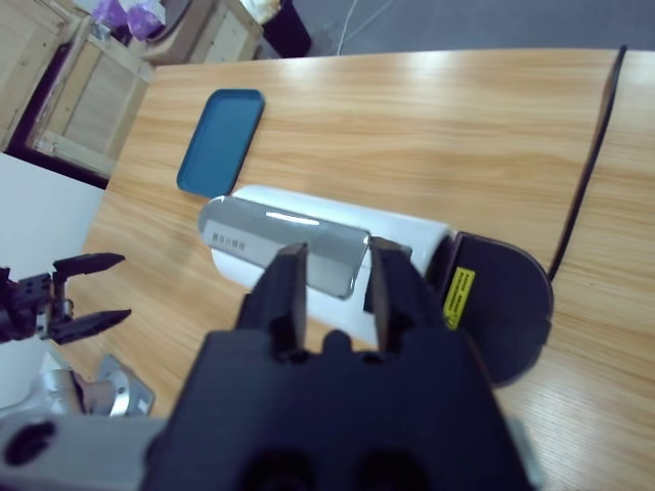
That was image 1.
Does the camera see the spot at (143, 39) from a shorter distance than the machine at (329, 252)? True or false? False.
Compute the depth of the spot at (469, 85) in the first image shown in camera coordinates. 42.5 cm.
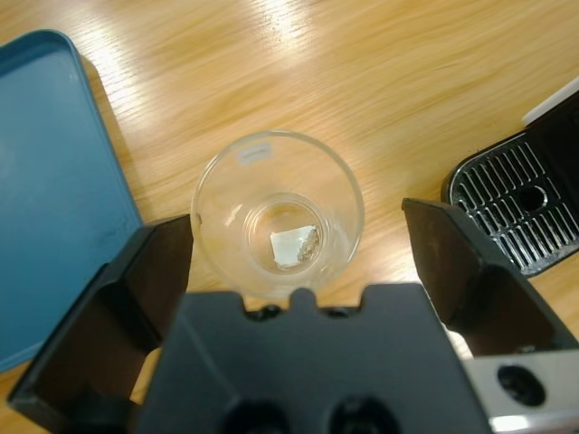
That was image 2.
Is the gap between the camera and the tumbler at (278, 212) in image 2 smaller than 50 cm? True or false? True.
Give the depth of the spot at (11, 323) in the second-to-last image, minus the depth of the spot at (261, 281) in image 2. 13.8 cm.
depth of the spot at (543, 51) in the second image 21.6 cm.
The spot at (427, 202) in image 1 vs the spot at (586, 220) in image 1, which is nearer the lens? The spot at (586, 220) in image 1.
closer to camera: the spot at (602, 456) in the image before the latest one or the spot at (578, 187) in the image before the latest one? The spot at (602, 456) in the image before the latest one.
